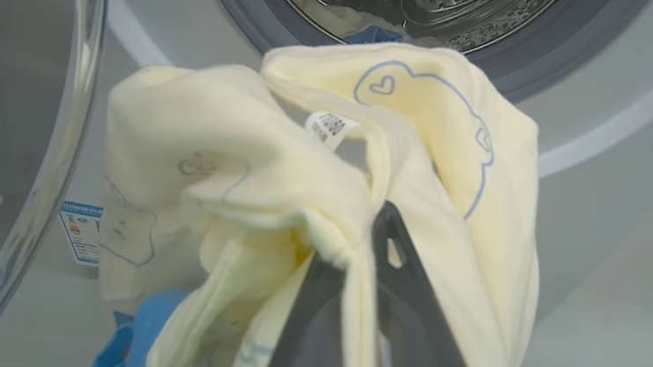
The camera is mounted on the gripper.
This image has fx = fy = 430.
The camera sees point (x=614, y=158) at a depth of 32 cm.
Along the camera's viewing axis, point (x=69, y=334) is 44 cm out.
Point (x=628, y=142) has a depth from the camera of 30 cm.
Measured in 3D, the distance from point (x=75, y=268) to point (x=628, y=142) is 51 cm.
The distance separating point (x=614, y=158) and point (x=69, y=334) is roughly 51 cm.
